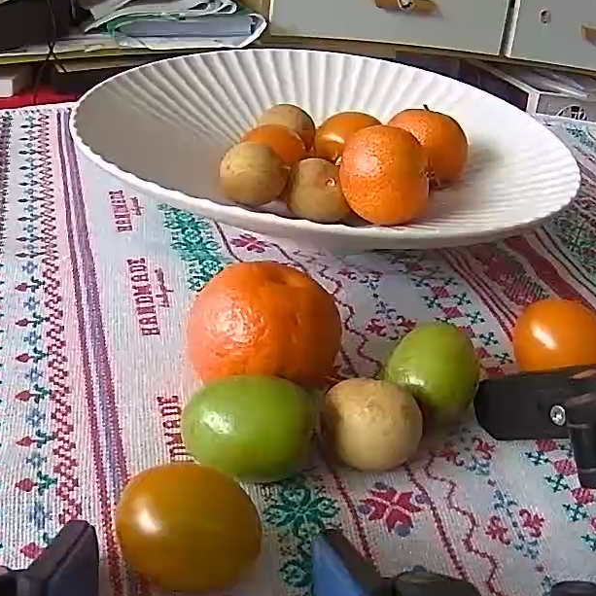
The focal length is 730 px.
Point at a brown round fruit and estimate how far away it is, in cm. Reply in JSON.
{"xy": [254, 173], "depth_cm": 26.1}
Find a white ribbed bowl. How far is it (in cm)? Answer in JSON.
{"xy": [162, 124], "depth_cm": 30.8}
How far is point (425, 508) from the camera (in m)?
0.178
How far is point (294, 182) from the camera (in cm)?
27.1
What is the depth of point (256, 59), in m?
0.355
